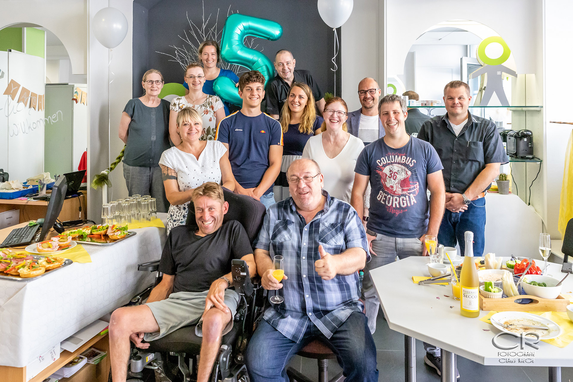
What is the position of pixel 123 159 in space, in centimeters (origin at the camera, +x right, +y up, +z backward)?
(-165, 32, -418)

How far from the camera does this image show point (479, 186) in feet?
9.01

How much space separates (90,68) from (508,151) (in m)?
4.29

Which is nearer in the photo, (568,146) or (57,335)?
(57,335)

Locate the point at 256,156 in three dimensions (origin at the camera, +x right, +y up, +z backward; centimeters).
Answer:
(-22, 25, -303)

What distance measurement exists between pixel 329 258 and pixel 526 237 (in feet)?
8.87

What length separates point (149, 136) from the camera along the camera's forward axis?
3891 mm

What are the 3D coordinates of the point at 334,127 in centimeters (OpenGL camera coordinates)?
(33, 43, -279)

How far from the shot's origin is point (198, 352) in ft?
6.04

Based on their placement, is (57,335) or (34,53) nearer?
(57,335)

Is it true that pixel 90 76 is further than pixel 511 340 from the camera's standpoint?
Yes

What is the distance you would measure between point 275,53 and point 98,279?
3.32 meters

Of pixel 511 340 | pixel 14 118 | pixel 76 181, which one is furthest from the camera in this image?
pixel 14 118

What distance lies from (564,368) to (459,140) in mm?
1493

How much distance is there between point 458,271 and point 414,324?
532mm

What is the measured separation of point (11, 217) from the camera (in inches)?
171

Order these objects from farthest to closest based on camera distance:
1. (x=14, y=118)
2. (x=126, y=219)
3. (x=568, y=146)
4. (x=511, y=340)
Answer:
(x=14, y=118), (x=568, y=146), (x=126, y=219), (x=511, y=340)

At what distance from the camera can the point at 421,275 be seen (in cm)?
193

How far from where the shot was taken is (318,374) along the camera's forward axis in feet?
7.75

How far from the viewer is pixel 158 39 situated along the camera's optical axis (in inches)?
189

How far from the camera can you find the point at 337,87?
4492 millimetres

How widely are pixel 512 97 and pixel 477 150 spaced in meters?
1.46

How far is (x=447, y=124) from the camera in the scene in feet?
9.43
